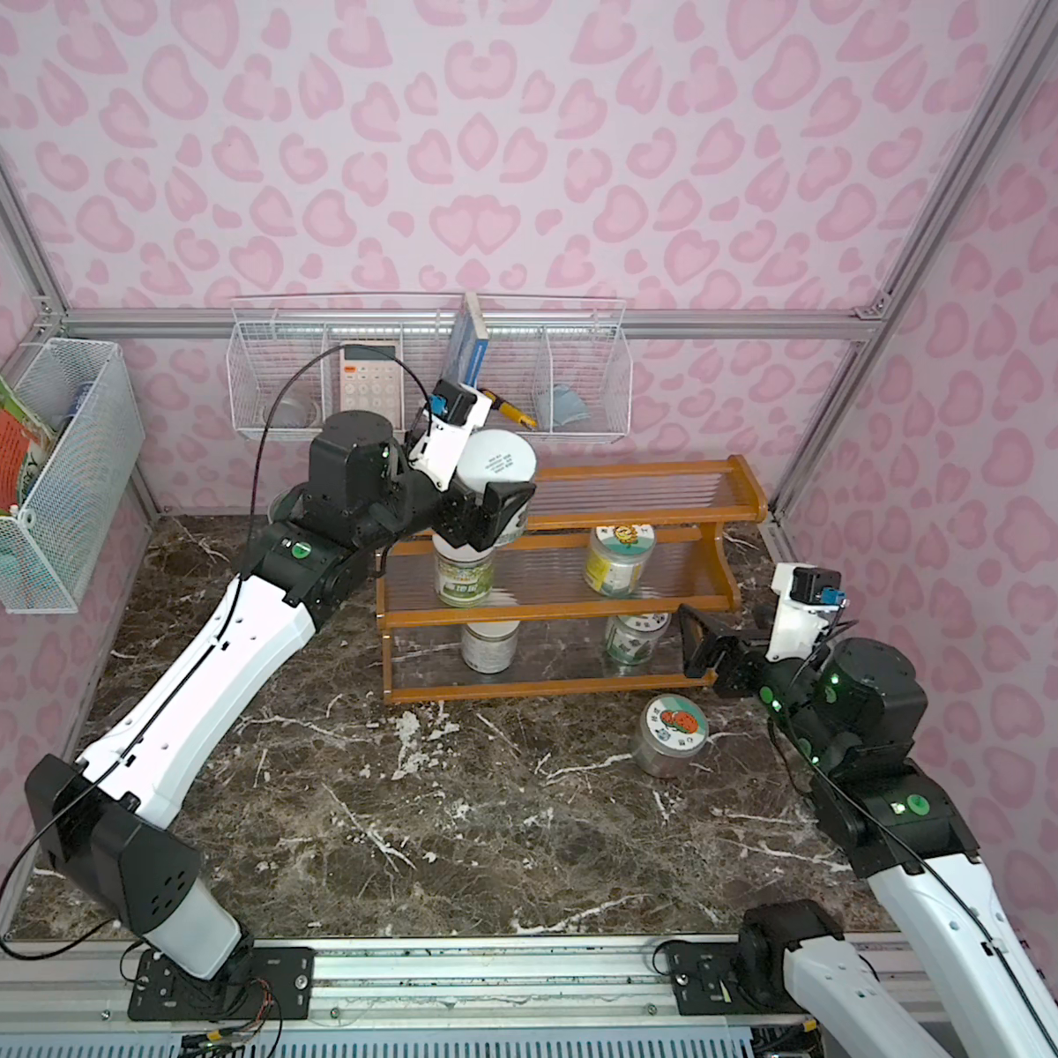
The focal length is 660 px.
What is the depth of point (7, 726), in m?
0.876
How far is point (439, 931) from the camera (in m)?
0.788
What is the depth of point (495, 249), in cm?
91.8
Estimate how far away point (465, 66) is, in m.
0.762
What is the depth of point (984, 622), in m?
0.838
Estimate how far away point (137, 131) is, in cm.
79.9
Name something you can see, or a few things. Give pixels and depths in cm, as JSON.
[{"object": "aluminium front rail", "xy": [584, 996], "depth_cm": 74.1}, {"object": "white mesh side basket", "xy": [41, 556], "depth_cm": 74.2}]
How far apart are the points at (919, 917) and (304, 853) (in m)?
0.646
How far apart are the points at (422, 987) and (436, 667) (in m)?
0.416
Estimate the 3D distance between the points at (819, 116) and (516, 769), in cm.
90.3
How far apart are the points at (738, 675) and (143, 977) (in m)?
0.729
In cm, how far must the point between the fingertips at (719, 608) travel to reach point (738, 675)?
10.7
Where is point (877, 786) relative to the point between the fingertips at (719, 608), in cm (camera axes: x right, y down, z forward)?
3.4, 12.4, -20.3
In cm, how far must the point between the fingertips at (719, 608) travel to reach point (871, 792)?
24.5
